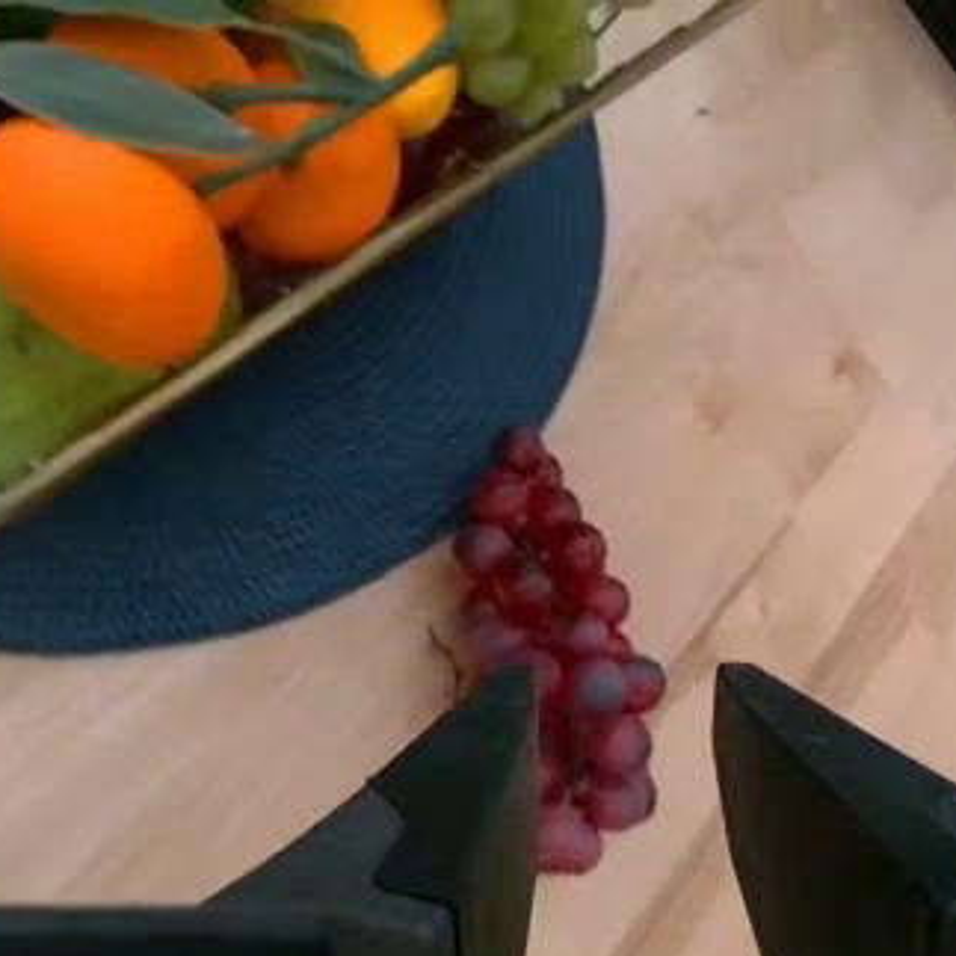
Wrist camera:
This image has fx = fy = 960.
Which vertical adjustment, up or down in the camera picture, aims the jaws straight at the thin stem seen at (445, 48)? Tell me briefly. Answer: Up, as the camera sees it.
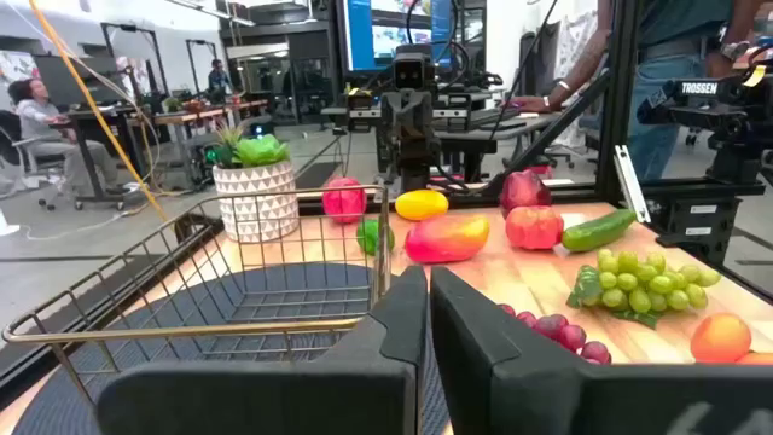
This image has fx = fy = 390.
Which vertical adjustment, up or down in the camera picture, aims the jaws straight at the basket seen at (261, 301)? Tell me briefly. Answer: Down, as the camera sees it.
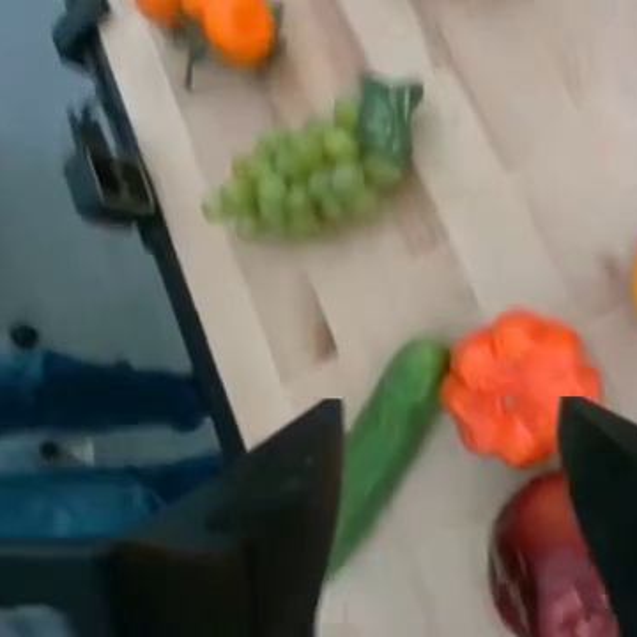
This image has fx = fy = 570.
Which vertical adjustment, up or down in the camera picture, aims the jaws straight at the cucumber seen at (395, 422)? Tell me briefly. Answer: Down, as the camera sees it.
